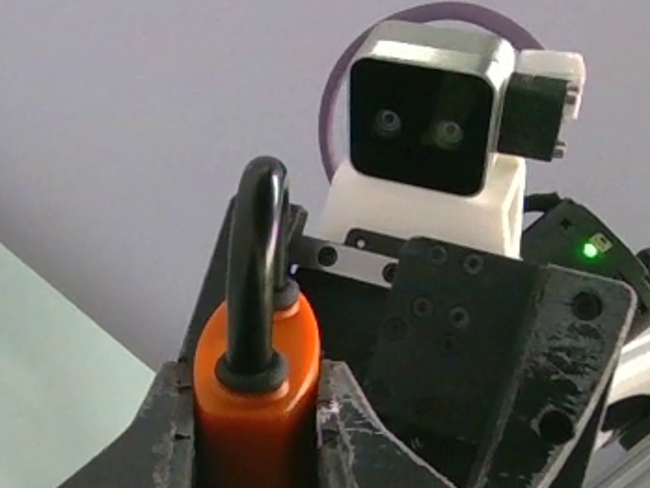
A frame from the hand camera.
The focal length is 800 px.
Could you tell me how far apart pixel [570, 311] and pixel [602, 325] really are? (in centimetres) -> approx. 0.8 centimetres
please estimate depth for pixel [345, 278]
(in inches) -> approx. 9.3 inches
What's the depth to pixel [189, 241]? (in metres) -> approx. 0.827 metres
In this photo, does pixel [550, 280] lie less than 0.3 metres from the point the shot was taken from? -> yes
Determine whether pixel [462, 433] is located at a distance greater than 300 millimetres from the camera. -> no
